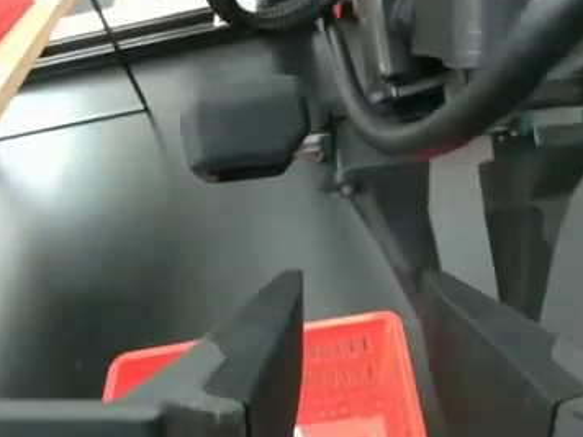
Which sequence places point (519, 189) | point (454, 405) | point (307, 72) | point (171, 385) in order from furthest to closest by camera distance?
point (307, 72) → point (519, 189) → point (454, 405) → point (171, 385)

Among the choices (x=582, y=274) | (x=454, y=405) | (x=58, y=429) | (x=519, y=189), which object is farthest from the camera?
(x=582, y=274)

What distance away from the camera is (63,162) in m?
0.52

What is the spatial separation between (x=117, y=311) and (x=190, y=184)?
0.423 ft

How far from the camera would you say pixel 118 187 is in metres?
0.48

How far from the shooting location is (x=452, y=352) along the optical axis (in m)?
0.09

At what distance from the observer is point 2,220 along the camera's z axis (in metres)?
0.48

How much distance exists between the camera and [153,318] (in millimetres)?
375

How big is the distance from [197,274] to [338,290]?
107mm

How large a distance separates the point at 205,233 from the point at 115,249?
0.07m

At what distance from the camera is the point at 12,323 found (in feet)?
1.30

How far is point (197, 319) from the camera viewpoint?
1.201 feet

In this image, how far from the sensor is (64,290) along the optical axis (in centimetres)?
41.0

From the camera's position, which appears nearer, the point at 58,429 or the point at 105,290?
the point at 58,429

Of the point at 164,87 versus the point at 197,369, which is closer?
the point at 197,369

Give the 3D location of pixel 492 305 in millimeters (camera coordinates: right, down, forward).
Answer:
(33, 14, 86)

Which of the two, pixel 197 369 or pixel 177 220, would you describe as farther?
pixel 177 220

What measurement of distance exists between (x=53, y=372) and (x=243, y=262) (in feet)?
0.47

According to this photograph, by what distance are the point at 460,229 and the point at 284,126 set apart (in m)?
0.23

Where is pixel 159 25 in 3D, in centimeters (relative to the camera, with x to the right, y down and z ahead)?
(-16.5, -24.2, 66.3)

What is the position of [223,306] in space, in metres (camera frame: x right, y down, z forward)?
(-0.046, 0.060, 0.369)

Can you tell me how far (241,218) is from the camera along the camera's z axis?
0.42 m
